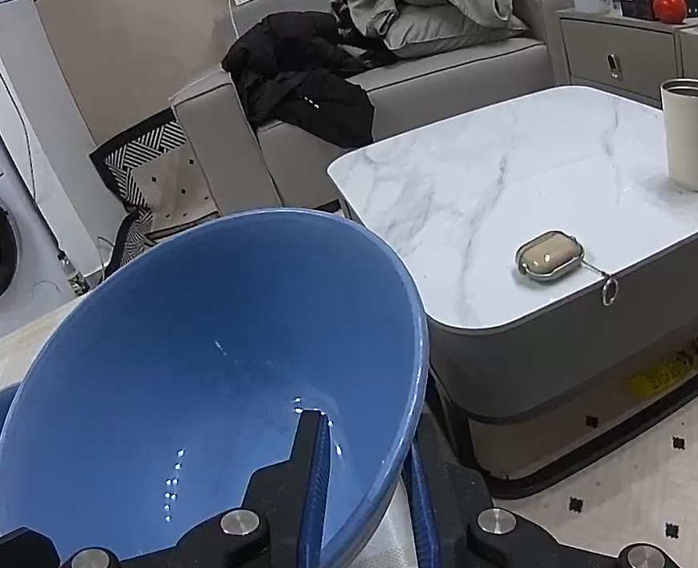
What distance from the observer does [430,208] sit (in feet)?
2.241

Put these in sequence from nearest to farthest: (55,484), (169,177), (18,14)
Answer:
1. (55,484)
2. (18,14)
3. (169,177)

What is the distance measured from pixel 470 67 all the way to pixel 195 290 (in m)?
1.463

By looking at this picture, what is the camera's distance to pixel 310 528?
8.0 cm

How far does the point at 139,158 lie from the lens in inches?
82.68

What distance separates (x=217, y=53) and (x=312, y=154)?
35.51 inches

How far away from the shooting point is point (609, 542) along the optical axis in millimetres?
553

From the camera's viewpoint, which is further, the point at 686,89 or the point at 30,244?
the point at 30,244

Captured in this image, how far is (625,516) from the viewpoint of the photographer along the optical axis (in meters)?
0.574

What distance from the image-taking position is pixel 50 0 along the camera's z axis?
1.623m

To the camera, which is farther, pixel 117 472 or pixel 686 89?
pixel 686 89

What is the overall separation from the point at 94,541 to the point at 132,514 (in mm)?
25

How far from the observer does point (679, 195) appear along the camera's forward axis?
0.533 m

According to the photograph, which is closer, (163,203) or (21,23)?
(21,23)

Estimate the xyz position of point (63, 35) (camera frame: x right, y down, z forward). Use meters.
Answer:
(-1.273, -1.120, 1.726)

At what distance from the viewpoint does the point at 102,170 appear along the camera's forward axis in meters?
1.996

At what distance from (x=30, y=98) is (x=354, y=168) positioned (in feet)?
4.628

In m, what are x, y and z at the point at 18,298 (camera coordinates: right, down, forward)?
(-1.359, 0.044, 1.692)

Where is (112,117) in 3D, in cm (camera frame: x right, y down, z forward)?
(-108.7, -77.5, 198.8)

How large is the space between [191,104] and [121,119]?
0.923 meters

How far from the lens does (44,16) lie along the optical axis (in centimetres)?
165.1

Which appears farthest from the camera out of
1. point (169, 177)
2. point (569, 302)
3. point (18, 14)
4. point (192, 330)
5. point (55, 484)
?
point (169, 177)

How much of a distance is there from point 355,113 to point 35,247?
1285mm
